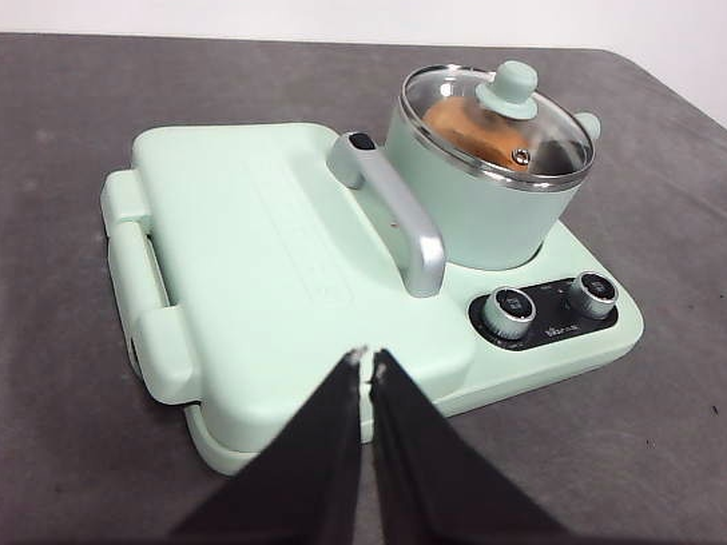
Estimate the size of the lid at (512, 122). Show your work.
True size ≈ 15.4 cm
Edge pixels: (402, 92), (593, 145)
Size in the image = √((593 - 402)² + (145 - 92)²) = 198 px
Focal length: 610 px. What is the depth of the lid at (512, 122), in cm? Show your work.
Depth = focal length · true size / size in the image = 610 · 15.4 / 198 = 47.4 cm
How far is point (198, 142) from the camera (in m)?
0.45
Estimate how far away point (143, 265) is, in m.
0.36
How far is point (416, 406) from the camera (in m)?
0.10
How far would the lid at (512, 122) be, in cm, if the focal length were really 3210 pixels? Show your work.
Depth = focal length · true size / size in the image = 3210 · 15.4 / 198 = 249.7 cm
